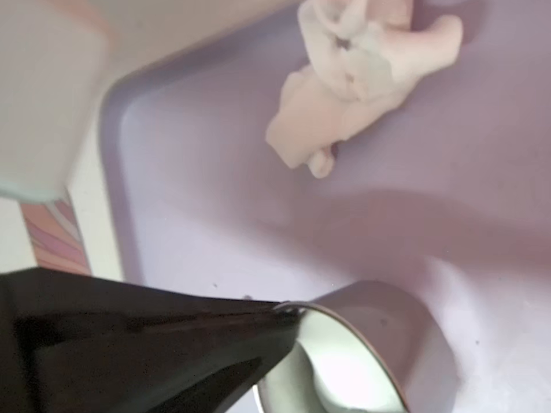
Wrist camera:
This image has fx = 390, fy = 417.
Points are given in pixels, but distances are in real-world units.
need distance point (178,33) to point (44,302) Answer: Roughly 16.0 cm.
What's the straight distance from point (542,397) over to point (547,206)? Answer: Roughly 6.8 cm.
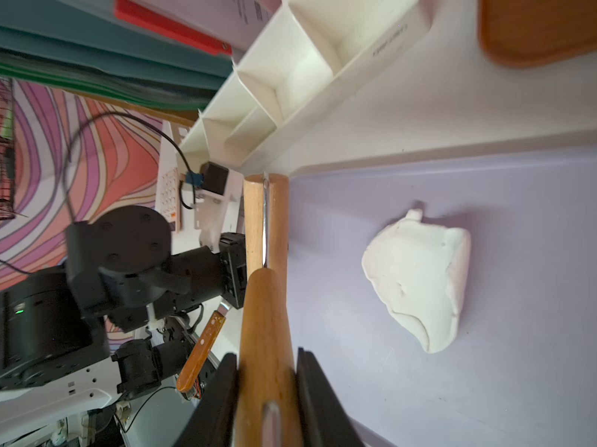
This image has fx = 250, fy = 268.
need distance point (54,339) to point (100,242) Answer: Roughly 8.5 cm.
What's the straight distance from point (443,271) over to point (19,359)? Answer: Roughly 34.6 cm.
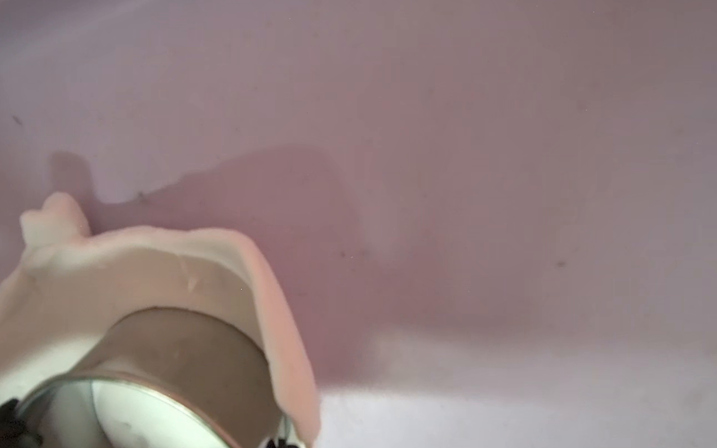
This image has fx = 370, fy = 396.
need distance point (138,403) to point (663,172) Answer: Roughly 13.8 cm.
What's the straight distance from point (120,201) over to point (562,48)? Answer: Roughly 10.4 cm.
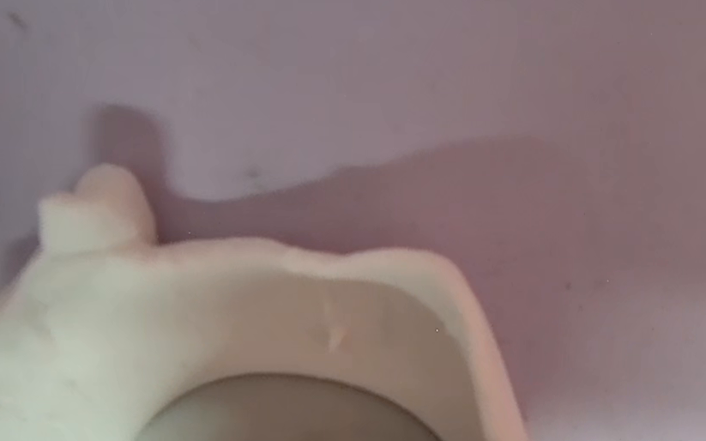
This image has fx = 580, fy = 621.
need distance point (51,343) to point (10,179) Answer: Roughly 2.4 cm.
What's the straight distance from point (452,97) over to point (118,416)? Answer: Roughly 7.1 cm.
